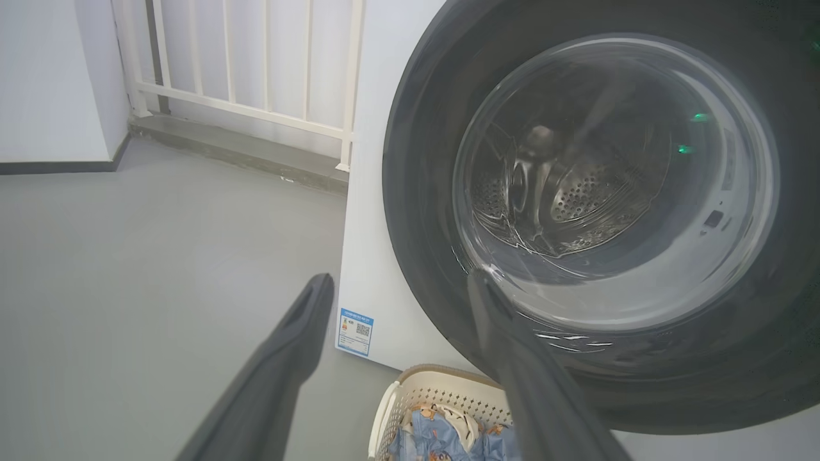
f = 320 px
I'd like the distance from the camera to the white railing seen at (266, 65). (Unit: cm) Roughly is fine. 128 cm
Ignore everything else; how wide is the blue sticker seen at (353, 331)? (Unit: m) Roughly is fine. 0.07 m
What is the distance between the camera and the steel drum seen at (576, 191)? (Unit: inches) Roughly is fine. 17 in
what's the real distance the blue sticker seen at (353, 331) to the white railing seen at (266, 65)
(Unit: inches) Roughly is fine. 48 in
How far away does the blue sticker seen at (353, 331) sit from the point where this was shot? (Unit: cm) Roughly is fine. 62 cm
